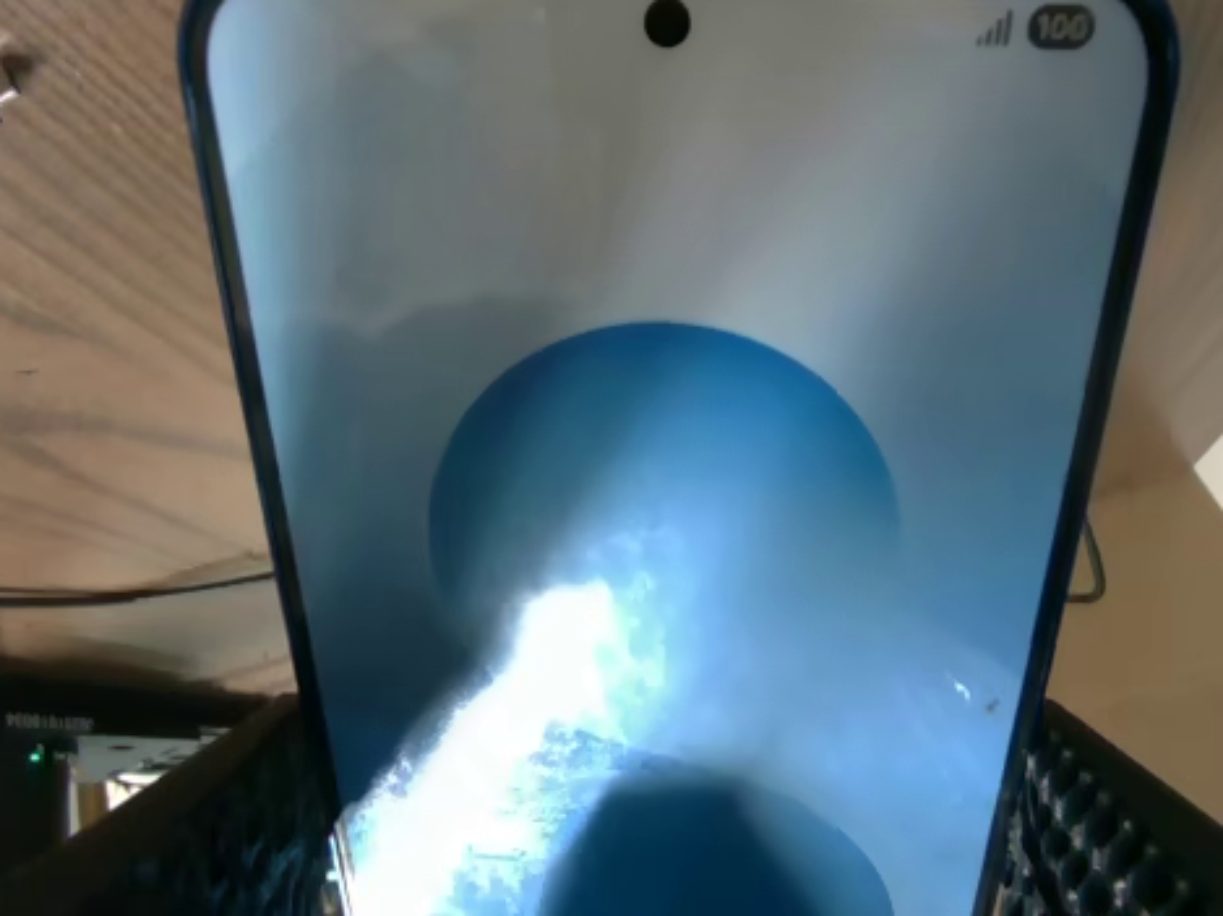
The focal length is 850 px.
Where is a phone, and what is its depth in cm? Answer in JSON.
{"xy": [679, 238], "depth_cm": 6.8}
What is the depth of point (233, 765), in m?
0.074
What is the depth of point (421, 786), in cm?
9.1
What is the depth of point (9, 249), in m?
0.195
